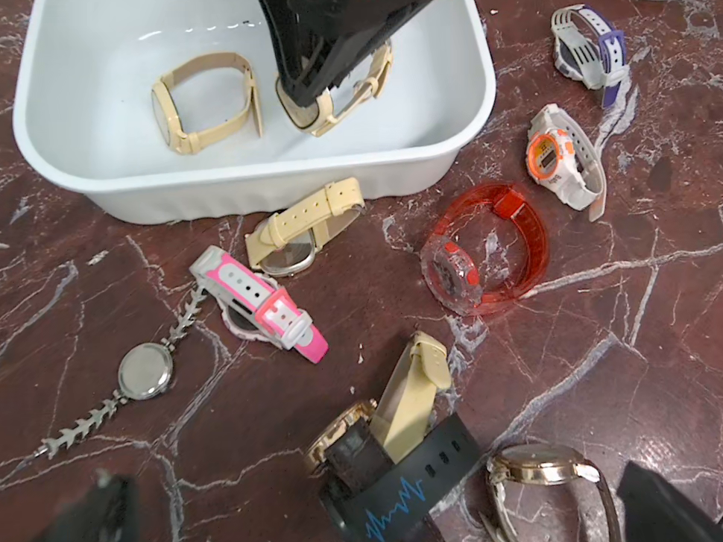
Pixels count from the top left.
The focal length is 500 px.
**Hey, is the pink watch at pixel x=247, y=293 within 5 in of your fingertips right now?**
no

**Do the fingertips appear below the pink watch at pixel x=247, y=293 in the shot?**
yes

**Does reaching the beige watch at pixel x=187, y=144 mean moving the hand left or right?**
left

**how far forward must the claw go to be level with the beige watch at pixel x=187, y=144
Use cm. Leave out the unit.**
22.3

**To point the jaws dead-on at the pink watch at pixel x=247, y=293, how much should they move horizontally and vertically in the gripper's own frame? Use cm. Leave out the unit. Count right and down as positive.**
[-6.3, 5.6]

